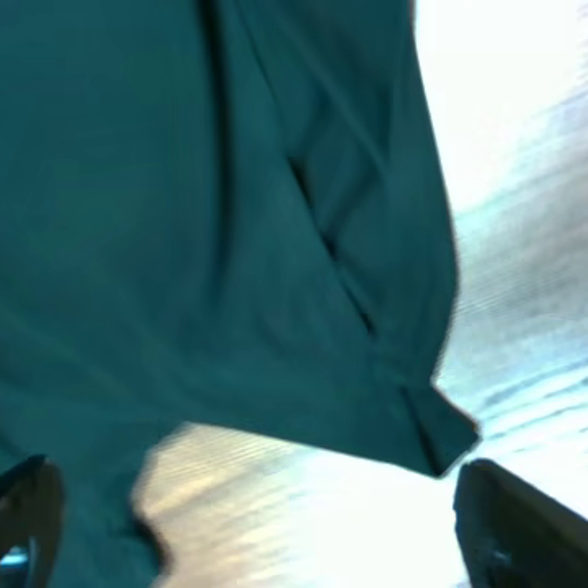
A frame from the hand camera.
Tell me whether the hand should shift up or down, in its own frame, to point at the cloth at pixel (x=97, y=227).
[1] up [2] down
[2]
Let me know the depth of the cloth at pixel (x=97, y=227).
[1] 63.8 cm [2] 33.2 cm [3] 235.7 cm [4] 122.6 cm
[2]
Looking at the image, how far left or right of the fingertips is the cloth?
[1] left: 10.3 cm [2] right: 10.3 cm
[1]
